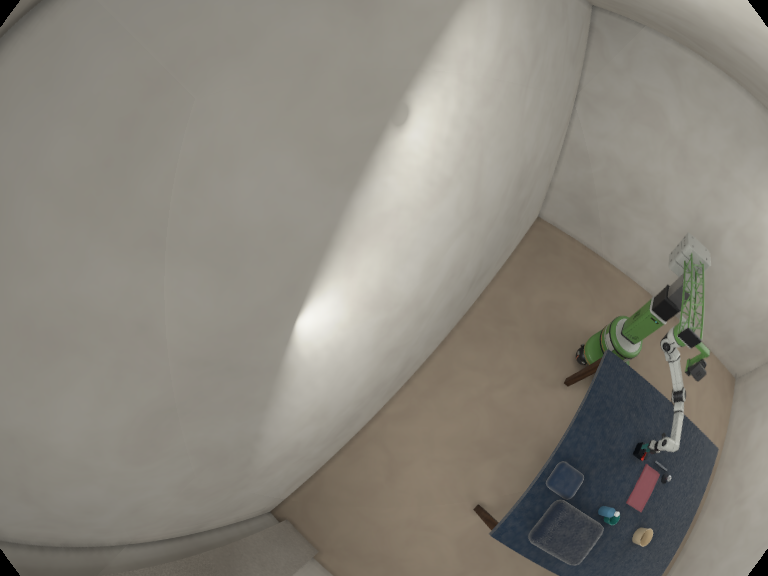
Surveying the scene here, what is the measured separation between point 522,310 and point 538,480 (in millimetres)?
1668

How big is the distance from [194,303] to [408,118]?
596 millimetres

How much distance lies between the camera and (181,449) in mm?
566

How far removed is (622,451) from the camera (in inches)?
43.97

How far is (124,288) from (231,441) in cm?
70.1

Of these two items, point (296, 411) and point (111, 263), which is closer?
point (111, 263)

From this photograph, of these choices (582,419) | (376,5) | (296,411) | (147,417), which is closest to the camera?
(376,5)

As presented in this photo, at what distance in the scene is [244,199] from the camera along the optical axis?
40.1 centimetres

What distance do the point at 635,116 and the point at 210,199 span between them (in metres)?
2.99

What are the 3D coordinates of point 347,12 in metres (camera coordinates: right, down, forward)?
(-0.060, -0.450, 0.296)

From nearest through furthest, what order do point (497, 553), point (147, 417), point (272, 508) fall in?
point (147, 417)
point (497, 553)
point (272, 508)

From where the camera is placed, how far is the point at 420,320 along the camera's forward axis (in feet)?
5.04

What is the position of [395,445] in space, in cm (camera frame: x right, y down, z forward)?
(9.4, 128.2, 202.9)

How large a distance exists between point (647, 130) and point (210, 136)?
3.00 metres

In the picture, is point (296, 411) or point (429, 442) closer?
point (296, 411)

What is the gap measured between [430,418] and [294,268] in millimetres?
1981

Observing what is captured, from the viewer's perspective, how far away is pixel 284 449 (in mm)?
1142

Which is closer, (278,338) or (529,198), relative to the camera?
(278,338)

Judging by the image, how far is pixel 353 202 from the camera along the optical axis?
60.7 centimetres

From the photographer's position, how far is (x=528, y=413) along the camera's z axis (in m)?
2.00

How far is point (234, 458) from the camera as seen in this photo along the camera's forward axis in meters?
0.83

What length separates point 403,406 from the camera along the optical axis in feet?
7.20

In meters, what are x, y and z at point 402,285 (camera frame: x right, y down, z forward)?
(0.071, -0.010, 1.073)
